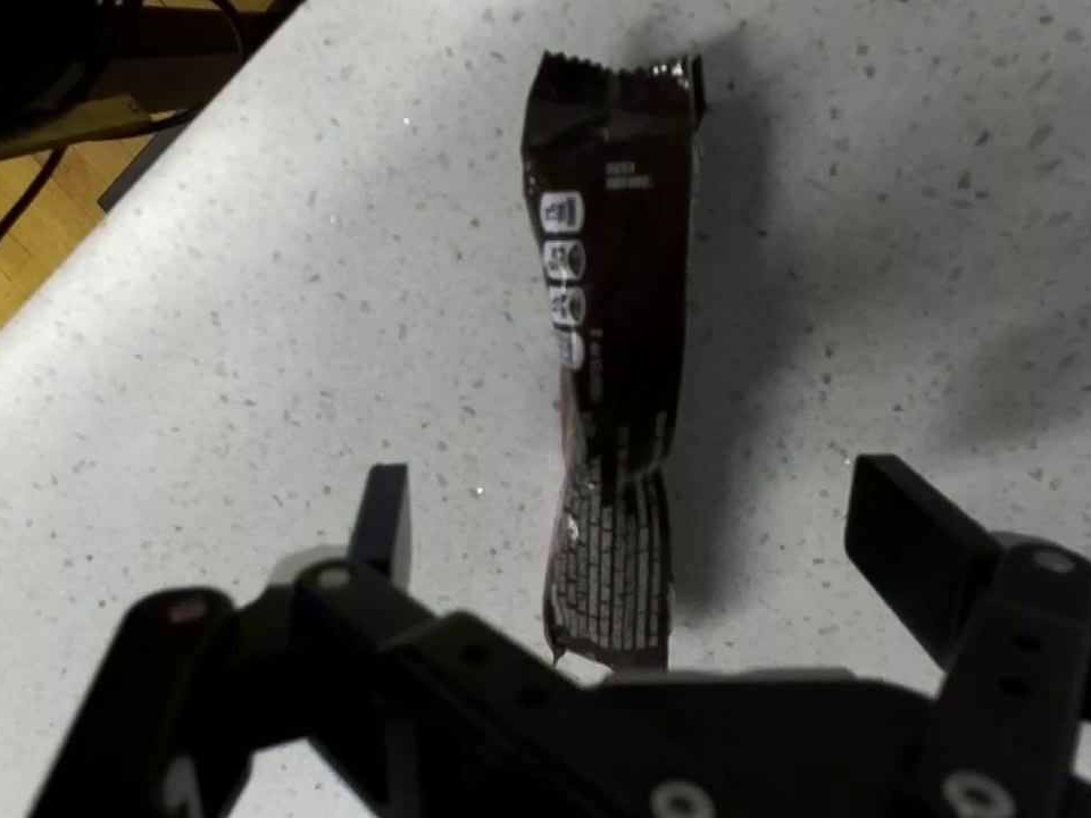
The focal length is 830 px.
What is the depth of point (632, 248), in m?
0.147
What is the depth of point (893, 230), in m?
0.167
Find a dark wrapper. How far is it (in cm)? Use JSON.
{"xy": [610, 120], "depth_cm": 14.1}
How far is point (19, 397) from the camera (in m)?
0.222
